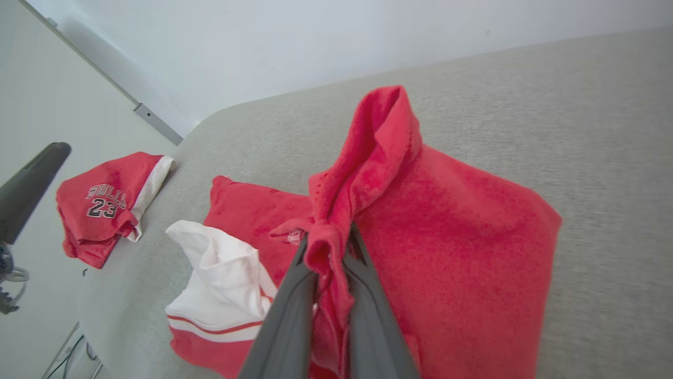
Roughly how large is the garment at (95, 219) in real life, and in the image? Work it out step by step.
Physical size ≈ 18.2 cm
Edge pixels: (79, 258), (123, 157)
Apparent size = √((123 − 79)² + (258 − 157)²) = 110 px
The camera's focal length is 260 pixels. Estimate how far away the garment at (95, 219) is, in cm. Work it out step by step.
Distance from the camera = focal length × physical size ÷ apparent size = 260 × 18.2 ÷ 110 = 43.0 cm
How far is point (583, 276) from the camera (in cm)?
12.6
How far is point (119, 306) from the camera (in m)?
0.325
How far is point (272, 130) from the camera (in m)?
0.383
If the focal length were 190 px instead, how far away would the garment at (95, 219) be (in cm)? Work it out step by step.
Distance from the camera = focal length × physical size ÷ apparent size = 190 × 18.2 ÷ 110 = 31.4 cm
